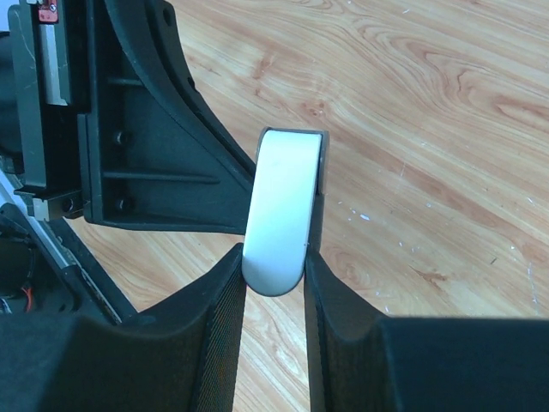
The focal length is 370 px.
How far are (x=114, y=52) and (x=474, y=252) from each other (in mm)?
276

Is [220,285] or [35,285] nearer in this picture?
[220,285]

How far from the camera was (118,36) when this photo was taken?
0.466 feet

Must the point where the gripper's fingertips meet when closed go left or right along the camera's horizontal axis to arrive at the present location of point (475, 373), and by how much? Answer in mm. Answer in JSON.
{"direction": "right", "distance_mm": 16}

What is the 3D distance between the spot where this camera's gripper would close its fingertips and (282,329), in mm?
193

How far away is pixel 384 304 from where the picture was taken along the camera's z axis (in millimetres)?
296

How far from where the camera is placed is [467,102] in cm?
31.7

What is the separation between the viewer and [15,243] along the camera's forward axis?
426mm

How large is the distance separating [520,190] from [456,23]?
0.175 metres

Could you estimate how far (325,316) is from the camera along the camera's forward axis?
7.8 centimetres

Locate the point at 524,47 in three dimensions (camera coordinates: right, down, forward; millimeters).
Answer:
(221, -140, 312)

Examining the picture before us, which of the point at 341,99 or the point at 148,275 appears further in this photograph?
the point at 148,275

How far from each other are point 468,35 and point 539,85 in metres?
0.080

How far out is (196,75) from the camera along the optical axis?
1.467 ft

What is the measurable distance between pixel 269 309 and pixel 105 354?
0.299m

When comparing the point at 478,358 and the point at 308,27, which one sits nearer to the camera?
the point at 478,358

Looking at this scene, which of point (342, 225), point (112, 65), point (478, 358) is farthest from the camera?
point (342, 225)

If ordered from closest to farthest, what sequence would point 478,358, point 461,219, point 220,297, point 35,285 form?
1. point 478,358
2. point 220,297
3. point 461,219
4. point 35,285

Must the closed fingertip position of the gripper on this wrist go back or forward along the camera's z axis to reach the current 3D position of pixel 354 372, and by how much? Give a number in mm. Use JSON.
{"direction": "back", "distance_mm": 102}

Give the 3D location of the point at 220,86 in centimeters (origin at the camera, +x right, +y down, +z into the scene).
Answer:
(-6.1, -13.8, 42.9)

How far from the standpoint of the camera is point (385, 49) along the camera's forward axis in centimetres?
36.3

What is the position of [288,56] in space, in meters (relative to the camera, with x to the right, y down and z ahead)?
(0.016, -0.165, 0.405)

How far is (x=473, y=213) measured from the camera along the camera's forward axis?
0.952 ft

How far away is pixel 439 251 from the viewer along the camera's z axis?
0.956 ft

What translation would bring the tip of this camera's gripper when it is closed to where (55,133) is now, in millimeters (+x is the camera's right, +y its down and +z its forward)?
(-88, -48, 1)

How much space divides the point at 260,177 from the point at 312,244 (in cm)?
3.1

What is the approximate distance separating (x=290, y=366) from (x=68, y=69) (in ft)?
0.876
